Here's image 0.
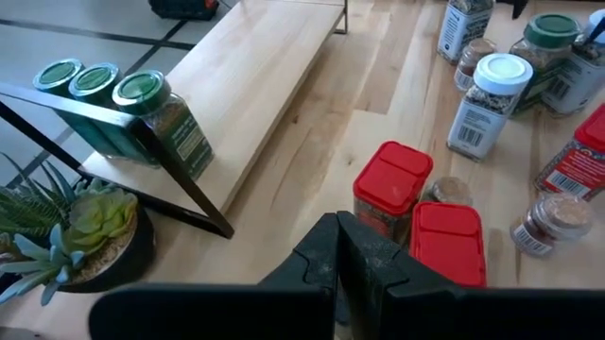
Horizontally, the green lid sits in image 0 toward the right.
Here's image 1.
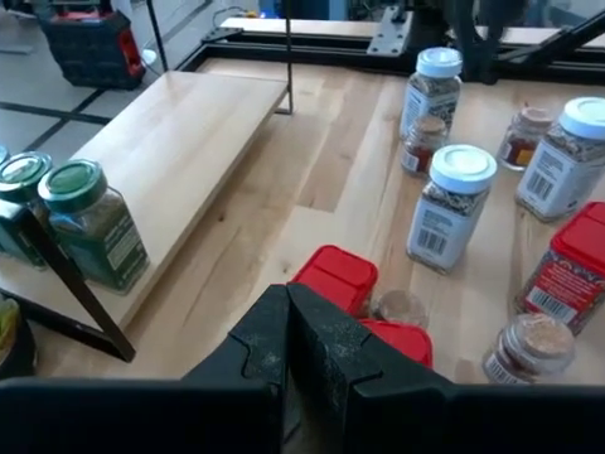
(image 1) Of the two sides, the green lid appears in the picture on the left.
